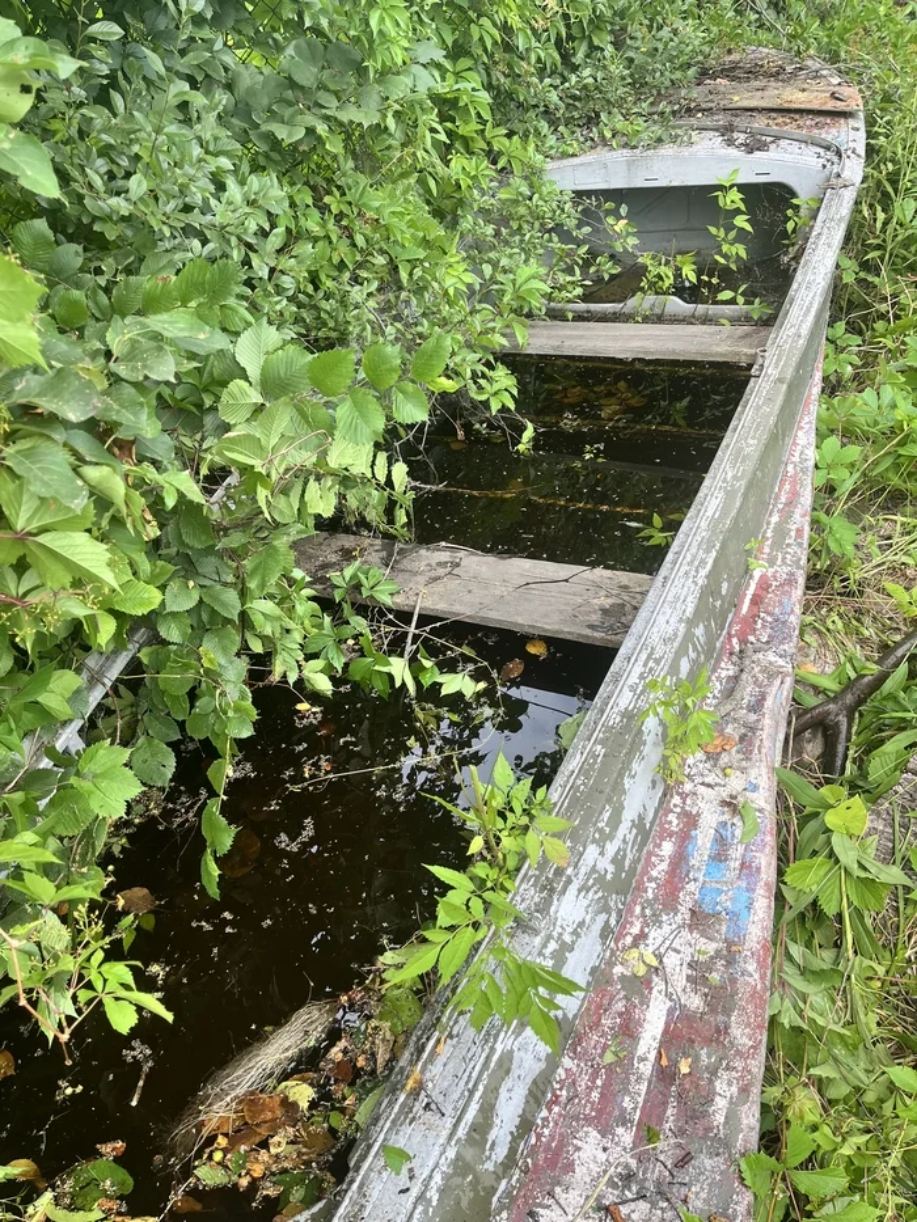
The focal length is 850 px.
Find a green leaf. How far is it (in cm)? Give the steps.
Position in the image: (70, 557)
Edges: (25, 545), (113, 573)
Size in the image = √((113 − 25)² + (573 − 545)²) = 92 px
True size ≈ 10.3 cm
Depth = focal length × true size ÷ size in the image = 850 × 10.3 ÷ 92 = 95.2 cm
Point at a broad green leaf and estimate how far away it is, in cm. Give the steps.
Position in the image: (62, 394)
Edges: (17, 387), (109, 405)
Size in the image = √((109 − 17)² + (405 − 387)²) = 94 px
True size ≈ 10.3 cm
Depth = focal length × true size ÷ size in the image = 850 × 10.3 ÷ 94 = 93.1 cm
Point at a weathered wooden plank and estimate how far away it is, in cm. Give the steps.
Position in the image: (490, 587)
Edges: (296, 550), (637, 611)
Size in the image = √((637 − 296)² + (611 − 550)²) = 346 px
True size ≈ 82.9 cm
Depth = focal length × true size ÷ size in the image = 850 × 82.9 ÷ 346 = 203.7 cm
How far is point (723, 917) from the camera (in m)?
1.182
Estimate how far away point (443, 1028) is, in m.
0.984
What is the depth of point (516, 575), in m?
2.070
